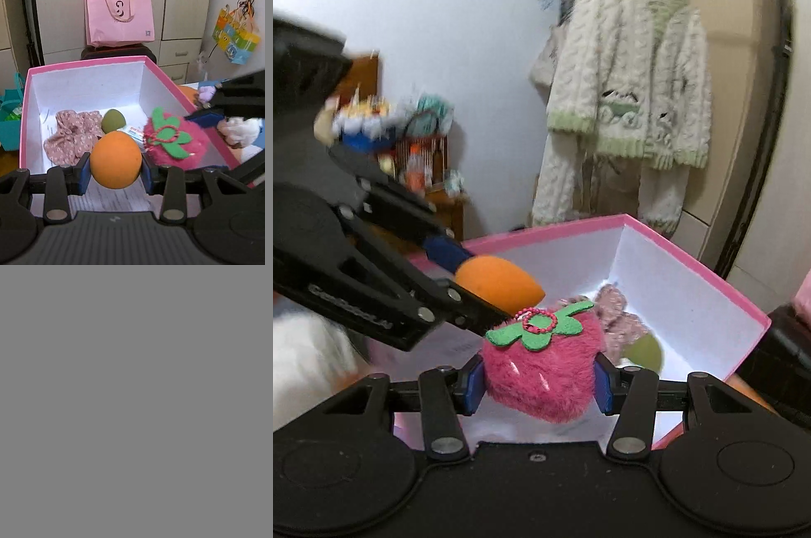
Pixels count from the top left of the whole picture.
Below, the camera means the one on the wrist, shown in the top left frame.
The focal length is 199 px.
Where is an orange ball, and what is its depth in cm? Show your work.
Location: (115, 159)
Edge pixels: (96, 181), (135, 142)
Span in pixels = sqrt((135 - 96)^2 + (181 - 142)^2) = 55 px
Physical span ≈ 4.0 cm
Depth = focal length * physical span / span in pixels = 199 * 4.0 / 55 = 14.5 cm
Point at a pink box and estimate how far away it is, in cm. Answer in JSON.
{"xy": [22, 130], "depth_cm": 19.6}
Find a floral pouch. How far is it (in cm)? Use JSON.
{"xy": [72, 137], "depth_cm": 29.0}
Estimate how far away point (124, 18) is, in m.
0.86
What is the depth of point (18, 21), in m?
0.98
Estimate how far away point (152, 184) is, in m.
0.11
